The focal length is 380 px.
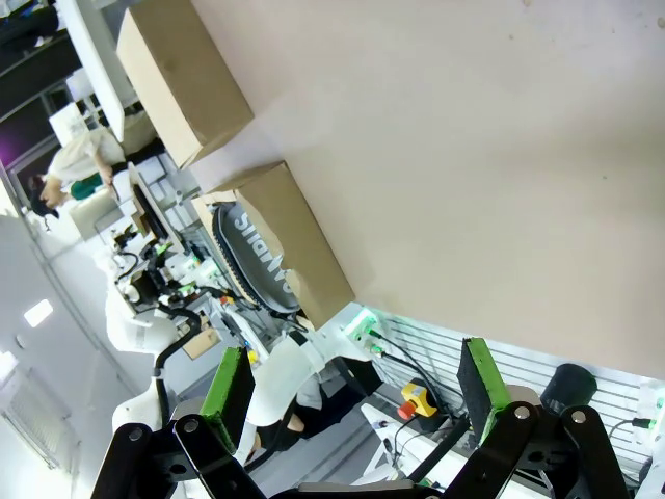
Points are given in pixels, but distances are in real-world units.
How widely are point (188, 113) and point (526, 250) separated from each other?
1.372 feet

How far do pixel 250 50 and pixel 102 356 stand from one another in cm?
587.0

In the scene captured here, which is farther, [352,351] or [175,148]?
[352,351]

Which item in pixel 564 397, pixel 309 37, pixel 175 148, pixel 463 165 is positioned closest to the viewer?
pixel 463 165

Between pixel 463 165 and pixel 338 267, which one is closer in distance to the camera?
pixel 463 165

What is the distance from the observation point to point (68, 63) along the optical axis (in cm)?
453.9

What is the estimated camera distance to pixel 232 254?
0.598m

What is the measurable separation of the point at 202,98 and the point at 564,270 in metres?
0.453

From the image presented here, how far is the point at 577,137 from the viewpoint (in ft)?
0.625

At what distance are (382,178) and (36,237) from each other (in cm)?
638.0

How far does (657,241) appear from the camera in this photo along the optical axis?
177mm

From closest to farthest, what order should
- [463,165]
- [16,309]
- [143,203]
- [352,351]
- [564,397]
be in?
[463,165]
[564,397]
[352,351]
[143,203]
[16,309]

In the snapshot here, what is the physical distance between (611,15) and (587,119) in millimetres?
67

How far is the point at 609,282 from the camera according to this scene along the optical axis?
22.5 centimetres

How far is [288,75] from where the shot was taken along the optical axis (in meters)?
0.377

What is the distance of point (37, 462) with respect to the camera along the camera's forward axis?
1.845m

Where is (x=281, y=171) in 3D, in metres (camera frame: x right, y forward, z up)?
(-0.071, 0.504, 0.117)

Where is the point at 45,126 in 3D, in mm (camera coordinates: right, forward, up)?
(-4685, 4626, 2128)

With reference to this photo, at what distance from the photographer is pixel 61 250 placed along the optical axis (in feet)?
15.956

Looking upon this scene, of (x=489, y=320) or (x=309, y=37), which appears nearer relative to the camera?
(x=309, y=37)

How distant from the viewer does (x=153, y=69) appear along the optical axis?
427 millimetres

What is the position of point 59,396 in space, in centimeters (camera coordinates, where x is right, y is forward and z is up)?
(-271.3, 288.1, -138.4)

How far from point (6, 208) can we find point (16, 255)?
1.228m
